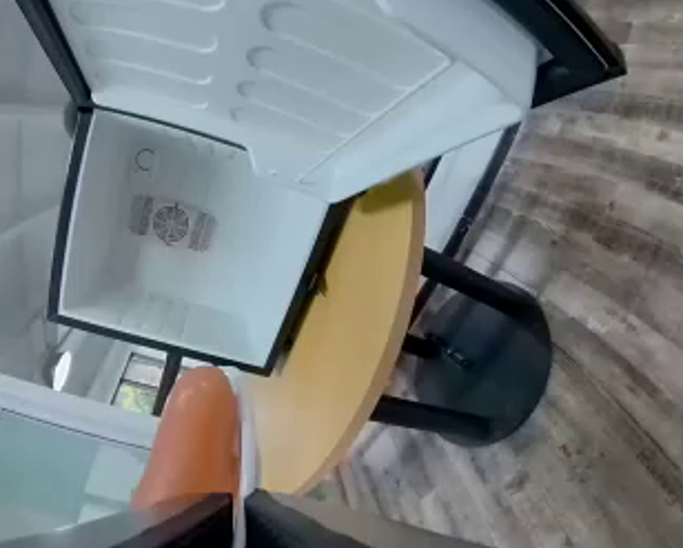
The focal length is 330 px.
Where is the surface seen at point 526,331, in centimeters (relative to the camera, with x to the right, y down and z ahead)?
(57.6, 16.0, 101.9)

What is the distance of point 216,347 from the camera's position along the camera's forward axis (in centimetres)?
60.6

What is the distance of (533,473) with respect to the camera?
2.658ft

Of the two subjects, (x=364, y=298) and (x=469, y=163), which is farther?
(x=469, y=163)

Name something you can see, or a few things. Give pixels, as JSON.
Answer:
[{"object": "food", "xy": [189, 431]}]

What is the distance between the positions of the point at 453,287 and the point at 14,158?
147.66 inches

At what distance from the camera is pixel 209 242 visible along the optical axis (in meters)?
0.73

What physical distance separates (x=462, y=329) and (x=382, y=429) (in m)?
0.56

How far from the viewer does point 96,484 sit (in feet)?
3.89

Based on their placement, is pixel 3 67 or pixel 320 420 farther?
pixel 3 67

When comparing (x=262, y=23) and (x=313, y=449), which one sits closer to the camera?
(x=262, y=23)

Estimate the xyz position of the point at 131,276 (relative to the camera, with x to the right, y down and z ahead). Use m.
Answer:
(-0.480, -0.007, 0.677)

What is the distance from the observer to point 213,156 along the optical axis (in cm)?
68.2

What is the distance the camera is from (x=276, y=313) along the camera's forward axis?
638 mm

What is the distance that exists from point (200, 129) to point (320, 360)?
394mm

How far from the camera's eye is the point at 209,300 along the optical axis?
2.493 ft

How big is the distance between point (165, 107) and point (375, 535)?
0.49 metres

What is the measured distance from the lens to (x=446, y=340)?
129.5cm
